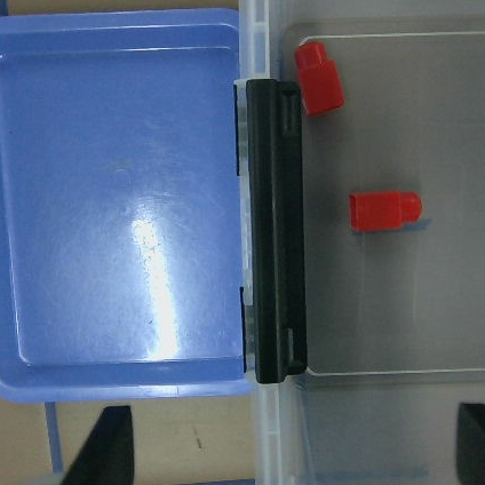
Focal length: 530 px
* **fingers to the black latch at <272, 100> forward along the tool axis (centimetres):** 15.4
